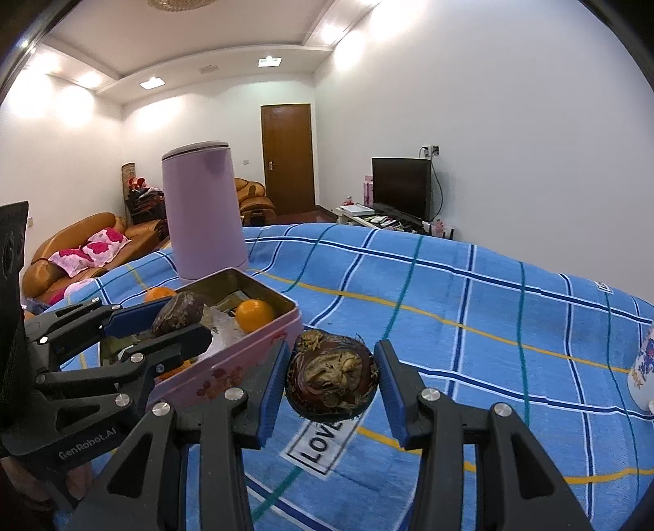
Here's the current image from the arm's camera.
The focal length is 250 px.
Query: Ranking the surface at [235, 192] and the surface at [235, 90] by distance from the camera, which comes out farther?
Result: the surface at [235, 90]
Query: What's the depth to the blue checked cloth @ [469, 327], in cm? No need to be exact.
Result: 25 cm
